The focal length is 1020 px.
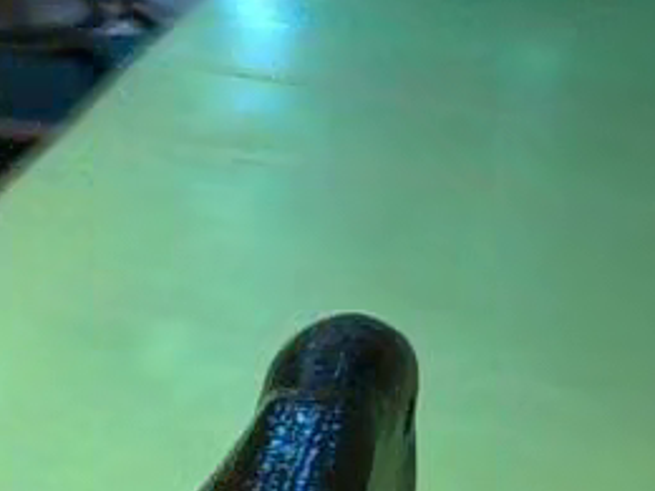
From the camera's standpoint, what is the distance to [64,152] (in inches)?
18.33

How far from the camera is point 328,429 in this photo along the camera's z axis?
75 mm

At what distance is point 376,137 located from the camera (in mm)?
466

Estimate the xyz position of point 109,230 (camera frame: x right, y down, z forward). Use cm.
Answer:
(-8.3, -0.5, 41.8)

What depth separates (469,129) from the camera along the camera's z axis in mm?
467

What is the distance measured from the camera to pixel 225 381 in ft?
1.14

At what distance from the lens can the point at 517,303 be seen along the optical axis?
371 millimetres

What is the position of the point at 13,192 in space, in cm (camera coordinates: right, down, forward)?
(-12.5, -2.1, 44.2)

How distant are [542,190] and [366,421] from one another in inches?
14.24

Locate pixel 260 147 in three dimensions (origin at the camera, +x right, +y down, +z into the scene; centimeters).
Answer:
(-2.8, -4.3, 46.2)

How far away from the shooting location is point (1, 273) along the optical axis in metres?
0.40

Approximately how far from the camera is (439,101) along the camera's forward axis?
0.49 meters

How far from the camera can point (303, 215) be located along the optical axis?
16.58 inches
